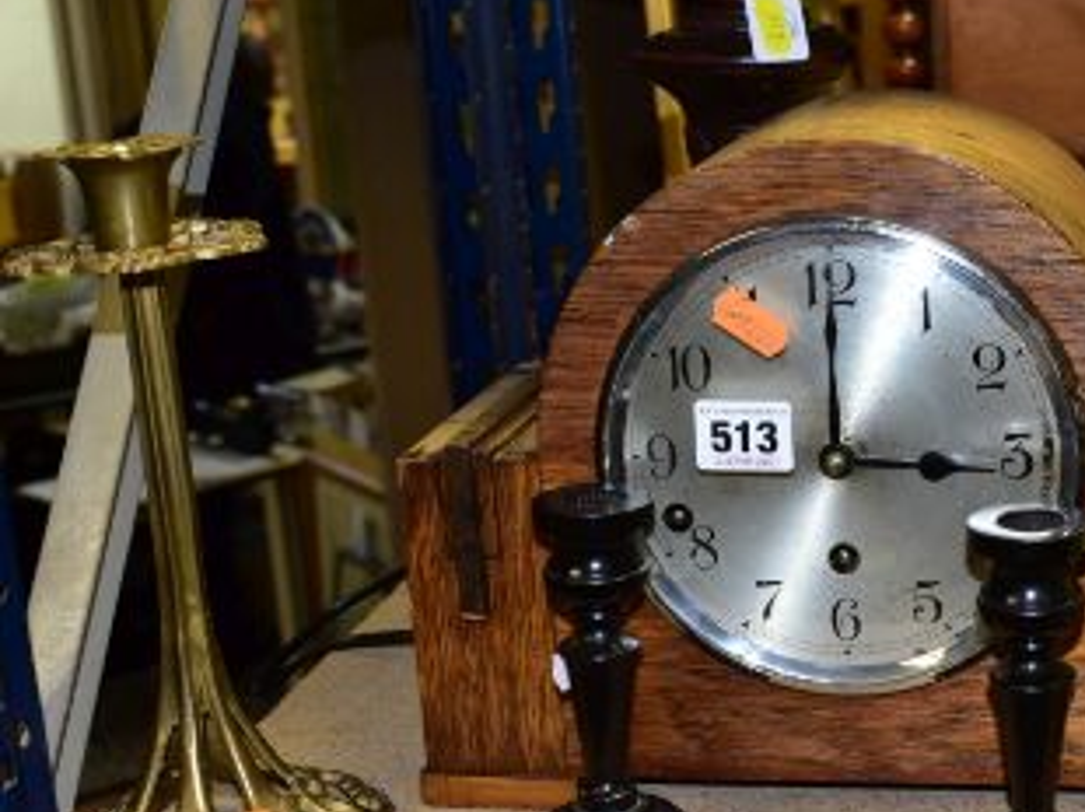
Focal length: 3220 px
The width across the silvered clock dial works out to 16 centimeters.
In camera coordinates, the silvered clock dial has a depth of 107 centimeters.
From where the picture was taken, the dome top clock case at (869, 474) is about 108 centimeters away.
